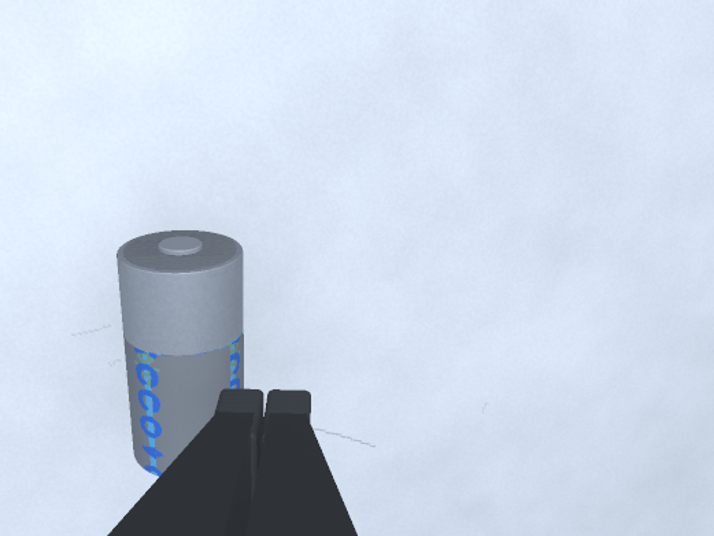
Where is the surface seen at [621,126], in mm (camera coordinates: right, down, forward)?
(69, -37, 183)

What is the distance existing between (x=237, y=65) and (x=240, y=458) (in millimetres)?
82

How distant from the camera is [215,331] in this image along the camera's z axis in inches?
5.39

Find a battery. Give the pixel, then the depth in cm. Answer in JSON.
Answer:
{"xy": [178, 336], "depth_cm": 13.3}

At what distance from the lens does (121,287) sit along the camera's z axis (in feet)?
0.445

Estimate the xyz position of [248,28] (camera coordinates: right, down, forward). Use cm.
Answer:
(-2.3, -5.0, 14.1)

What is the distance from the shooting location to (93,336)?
154 mm

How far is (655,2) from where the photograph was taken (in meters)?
0.172

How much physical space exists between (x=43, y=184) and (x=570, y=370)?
0.514ft

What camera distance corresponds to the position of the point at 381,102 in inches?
6.20

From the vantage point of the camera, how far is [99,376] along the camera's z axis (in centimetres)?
15.8

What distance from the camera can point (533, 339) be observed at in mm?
200

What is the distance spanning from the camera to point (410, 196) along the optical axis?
0.169 metres
